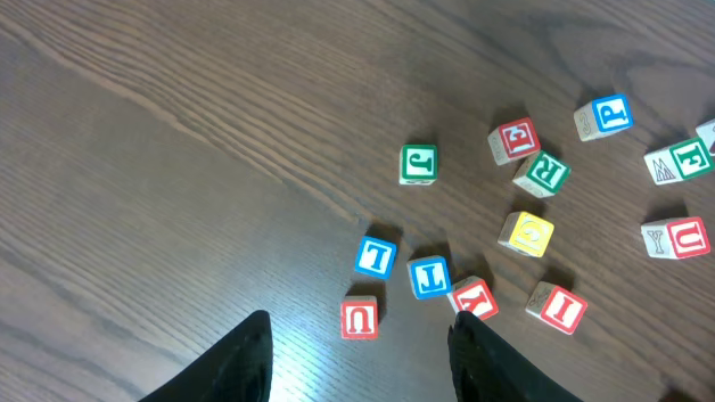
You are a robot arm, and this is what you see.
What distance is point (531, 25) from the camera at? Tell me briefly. Approximately 0.358 metres.
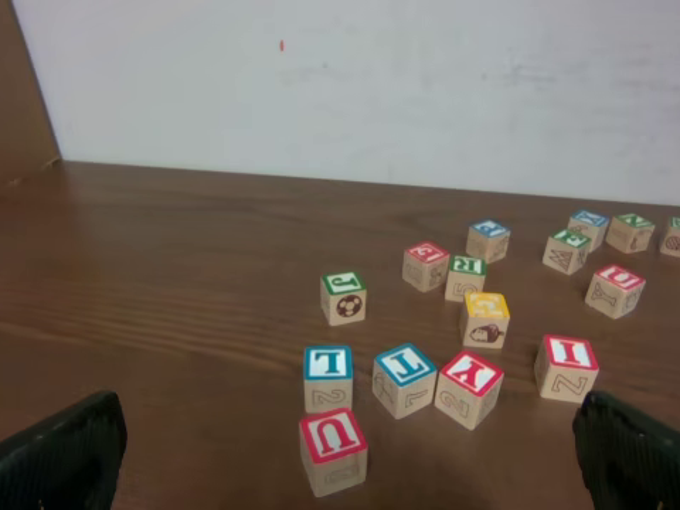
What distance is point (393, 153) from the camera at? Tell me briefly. Approximately 0.601 metres.
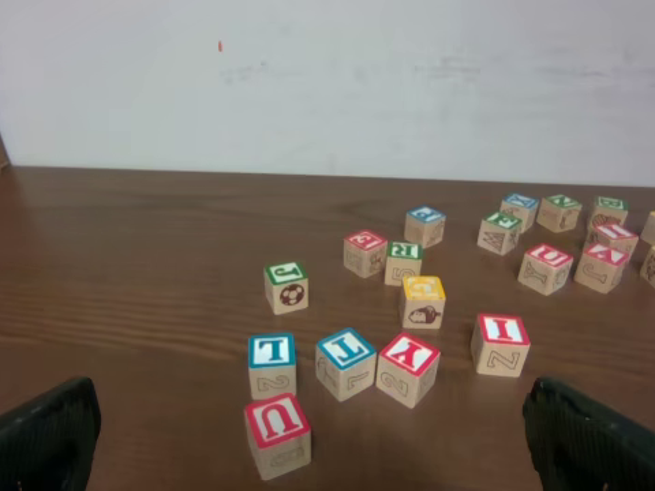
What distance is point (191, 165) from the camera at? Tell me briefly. Approximately 0.633 metres.
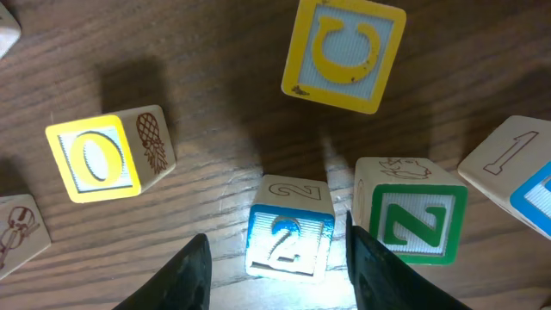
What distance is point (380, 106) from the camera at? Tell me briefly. Approximately 0.113 metres.
